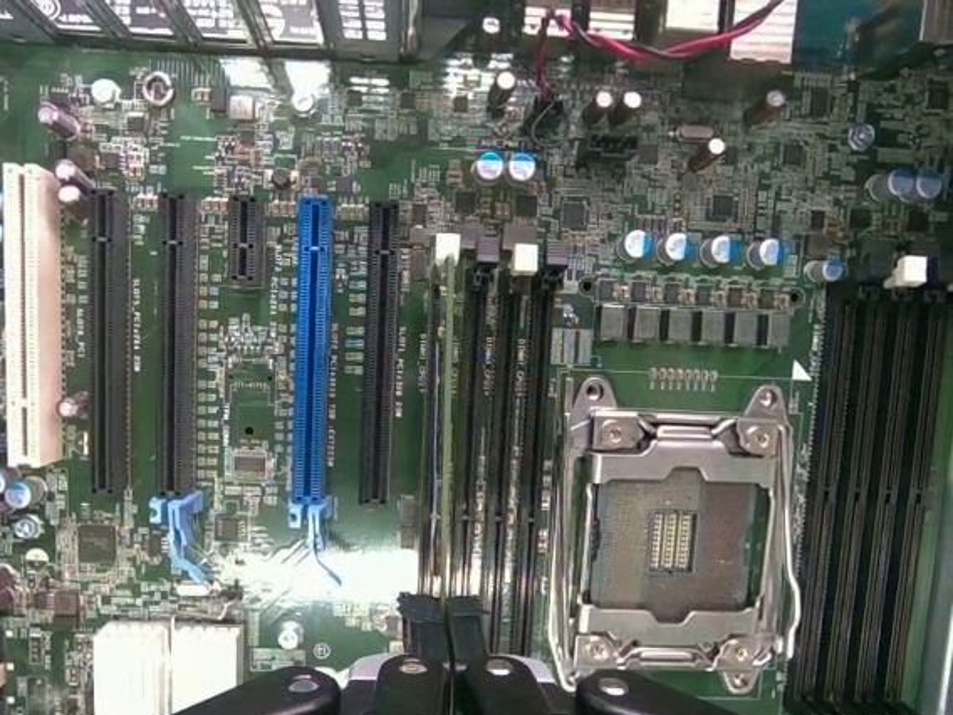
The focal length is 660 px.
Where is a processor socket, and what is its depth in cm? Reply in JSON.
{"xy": [671, 541], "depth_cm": 21.1}
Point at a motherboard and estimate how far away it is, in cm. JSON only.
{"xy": [317, 343], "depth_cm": 19.8}
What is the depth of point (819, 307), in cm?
20.8
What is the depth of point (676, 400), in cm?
21.0
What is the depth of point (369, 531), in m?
0.211
